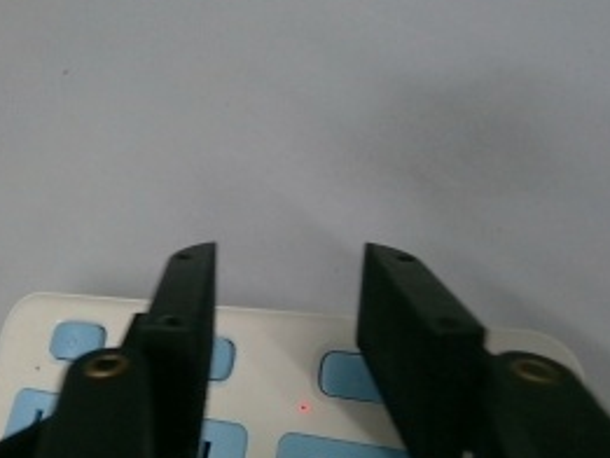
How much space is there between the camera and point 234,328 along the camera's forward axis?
0.459 feet

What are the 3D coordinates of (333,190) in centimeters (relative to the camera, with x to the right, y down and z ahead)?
(0.9, -1.4, 18.7)

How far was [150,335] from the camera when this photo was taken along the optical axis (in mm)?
72

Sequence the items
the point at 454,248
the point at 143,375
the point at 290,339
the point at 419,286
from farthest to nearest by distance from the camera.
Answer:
the point at 454,248 > the point at 290,339 > the point at 419,286 > the point at 143,375

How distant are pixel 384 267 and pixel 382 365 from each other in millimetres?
17

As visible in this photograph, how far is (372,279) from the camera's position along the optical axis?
10.0 centimetres

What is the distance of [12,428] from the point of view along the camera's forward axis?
5.47 inches

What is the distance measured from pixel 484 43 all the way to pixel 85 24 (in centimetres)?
19.8

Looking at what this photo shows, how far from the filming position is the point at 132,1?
0.857 feet

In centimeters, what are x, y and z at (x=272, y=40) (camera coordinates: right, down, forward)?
(-1.5, -8.3, 22.6)

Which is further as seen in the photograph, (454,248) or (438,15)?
(438,15)

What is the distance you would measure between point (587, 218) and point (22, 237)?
0.699 ft

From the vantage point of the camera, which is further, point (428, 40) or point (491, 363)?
point (428, 40)

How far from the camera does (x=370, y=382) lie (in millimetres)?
127

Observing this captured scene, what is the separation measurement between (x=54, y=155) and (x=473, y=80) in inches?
7.11

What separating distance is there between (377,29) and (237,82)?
6.1 centimetres

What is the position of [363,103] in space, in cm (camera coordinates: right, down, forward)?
(2.2, -4.8, 20.0)

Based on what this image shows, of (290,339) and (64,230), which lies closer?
(290,339)

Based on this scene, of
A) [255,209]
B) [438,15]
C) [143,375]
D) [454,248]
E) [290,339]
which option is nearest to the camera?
[143,375]

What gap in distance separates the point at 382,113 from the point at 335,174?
0.030 meters

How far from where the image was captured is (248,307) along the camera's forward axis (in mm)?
174

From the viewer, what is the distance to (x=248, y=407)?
13.0cm

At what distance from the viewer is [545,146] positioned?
0.177 m
